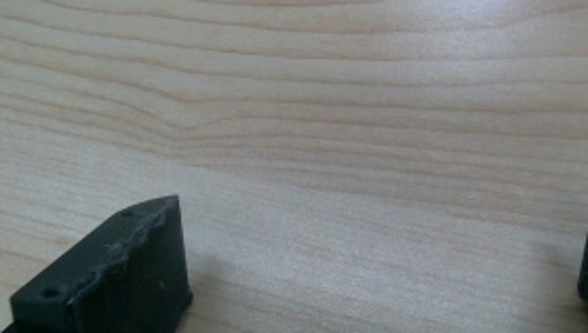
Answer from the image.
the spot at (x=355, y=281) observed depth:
0.100 meters.
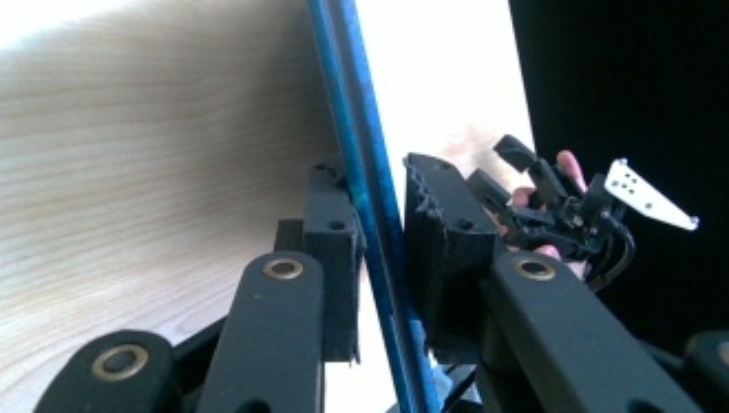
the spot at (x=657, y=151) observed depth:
1.216 meters.
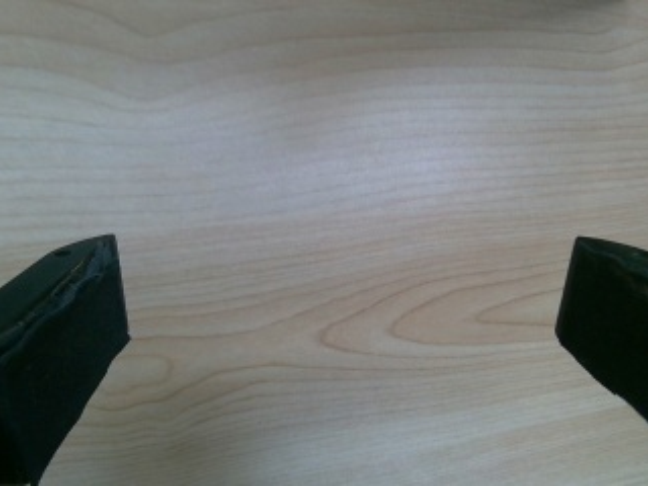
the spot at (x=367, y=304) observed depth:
0.169 meters.
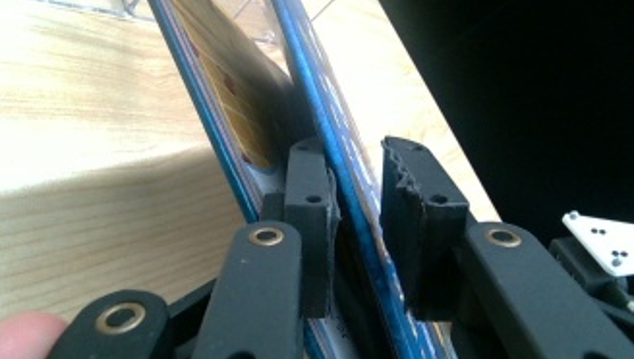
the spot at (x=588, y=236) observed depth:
0.298 meters.
